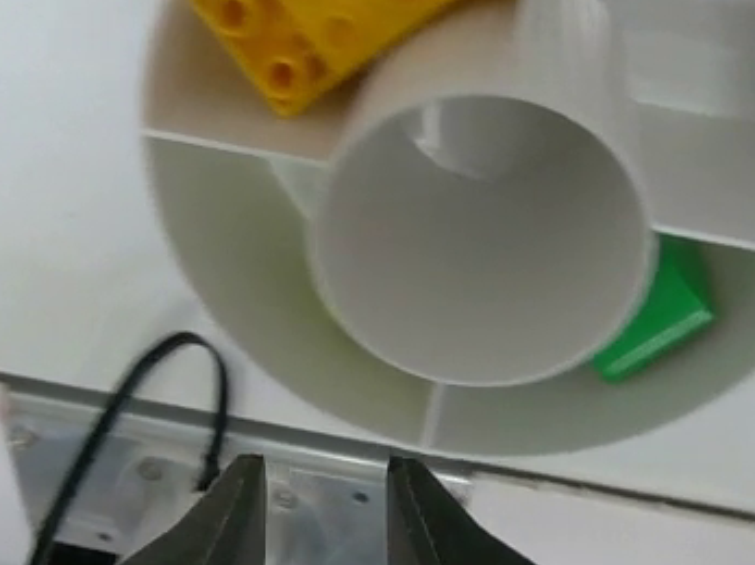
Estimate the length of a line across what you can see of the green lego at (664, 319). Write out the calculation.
Physical span ~ 3.4 cm
Edge pixels: (636, 371), (700, 254)
Apparent span = sqrt((700 - 636)**2 + (371 - 254)**2) = 133 px
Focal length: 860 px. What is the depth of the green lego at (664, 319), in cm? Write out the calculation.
Depth = focal length * physical span / apparent span = 860 * 3.4 / 133 = 22.0 cm
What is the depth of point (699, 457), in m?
0.324
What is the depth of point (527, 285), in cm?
18.8
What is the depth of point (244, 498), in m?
0.120
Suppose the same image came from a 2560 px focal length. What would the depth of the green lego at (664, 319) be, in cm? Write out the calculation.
Depth = focal length * physical span / apparent span = 2560 * 3.4 / 133 = 65.4 cm
